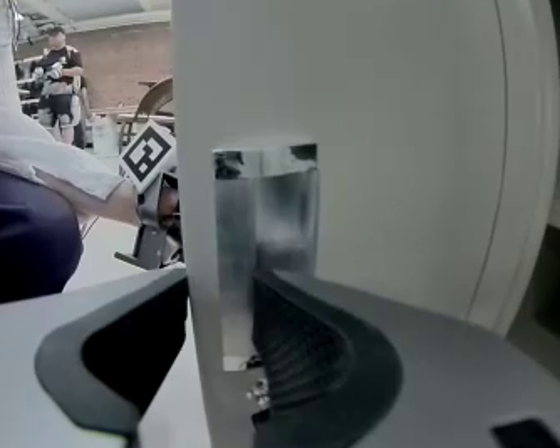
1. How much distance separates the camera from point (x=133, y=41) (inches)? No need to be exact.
128 inches
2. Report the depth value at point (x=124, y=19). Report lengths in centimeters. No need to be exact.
301 centimeters
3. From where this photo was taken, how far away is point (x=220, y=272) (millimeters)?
105 millimeters
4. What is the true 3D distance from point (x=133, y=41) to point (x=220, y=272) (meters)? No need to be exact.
5.19 meters
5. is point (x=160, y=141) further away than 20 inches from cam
No
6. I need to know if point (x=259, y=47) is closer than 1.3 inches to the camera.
No
